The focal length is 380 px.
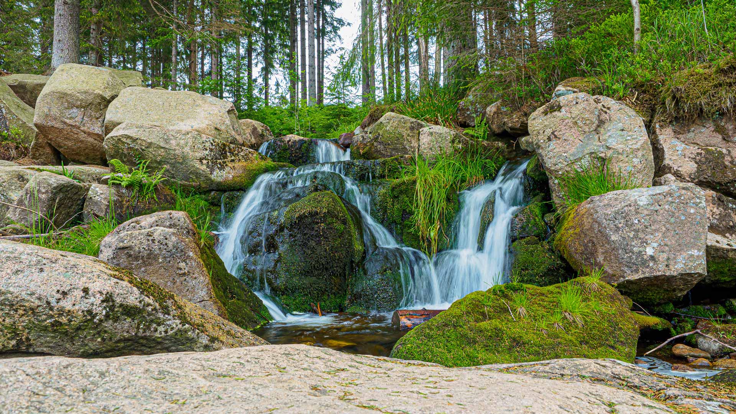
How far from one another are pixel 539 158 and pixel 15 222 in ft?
25.1

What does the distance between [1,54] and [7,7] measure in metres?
2.87

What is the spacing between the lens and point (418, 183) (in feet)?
20.7

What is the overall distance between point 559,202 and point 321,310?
3677 mm

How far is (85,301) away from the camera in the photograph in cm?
190

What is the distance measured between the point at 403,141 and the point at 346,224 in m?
3.39

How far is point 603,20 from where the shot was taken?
25.2 feet

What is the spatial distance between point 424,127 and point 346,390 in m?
7.58

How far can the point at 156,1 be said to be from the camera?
10.5 metres

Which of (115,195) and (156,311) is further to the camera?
(115,195)

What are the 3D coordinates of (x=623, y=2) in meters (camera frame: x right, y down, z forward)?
(5.11, -4.10, 7.56)

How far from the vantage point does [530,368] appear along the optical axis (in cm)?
205

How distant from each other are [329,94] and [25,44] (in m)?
14.8

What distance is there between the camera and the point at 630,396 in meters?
1.39

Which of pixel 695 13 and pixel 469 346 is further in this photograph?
pixel 695 13

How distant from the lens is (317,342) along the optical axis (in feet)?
13.1

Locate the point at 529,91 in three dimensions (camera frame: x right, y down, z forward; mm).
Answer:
(3308, -2367, 7727)

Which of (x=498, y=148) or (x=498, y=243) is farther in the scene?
(x=498, y=148)

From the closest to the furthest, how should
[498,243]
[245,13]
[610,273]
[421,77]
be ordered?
[610,273], [498,243], [421,77], [245,13]

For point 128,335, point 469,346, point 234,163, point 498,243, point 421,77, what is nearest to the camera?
point 128,335

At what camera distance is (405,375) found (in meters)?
1.55

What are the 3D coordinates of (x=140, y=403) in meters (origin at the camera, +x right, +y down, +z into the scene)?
(-0.63, 0.55, 1.05)

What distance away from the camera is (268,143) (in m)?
10.2
